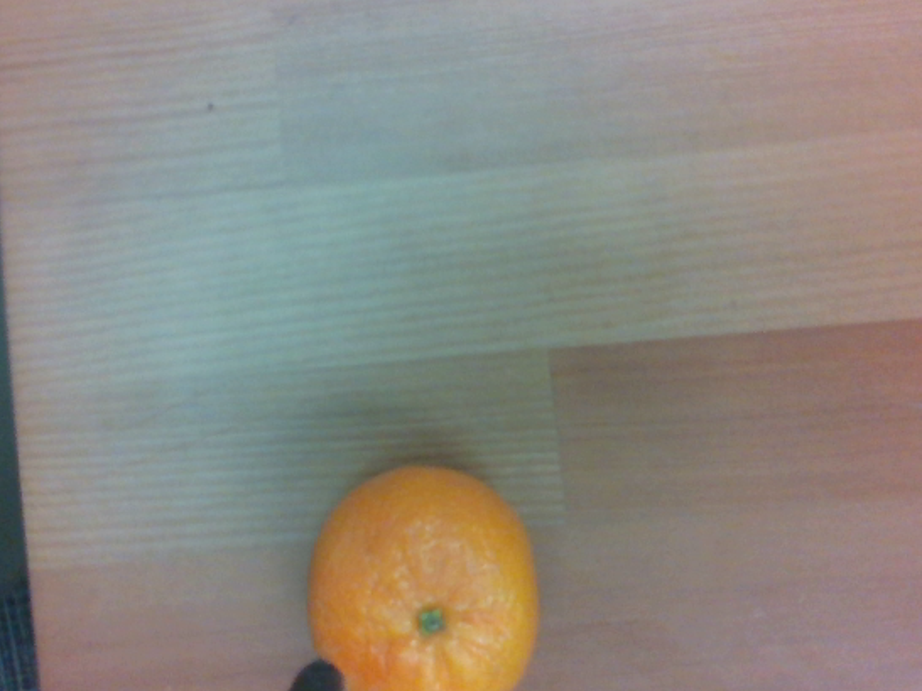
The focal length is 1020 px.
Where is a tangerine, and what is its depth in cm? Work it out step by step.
Location: (424, 595)
Endpoints: (309, 594), (536, 594)
Span in the image = 536 - 309 = 227 px
Actual span ≈ 5.1 cm
Depth = focal length * actual span / span in the image = 1020 * 5.1 / 227 = 22.9 cm
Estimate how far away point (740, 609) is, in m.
0.262
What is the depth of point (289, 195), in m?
0.267
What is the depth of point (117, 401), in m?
0.265
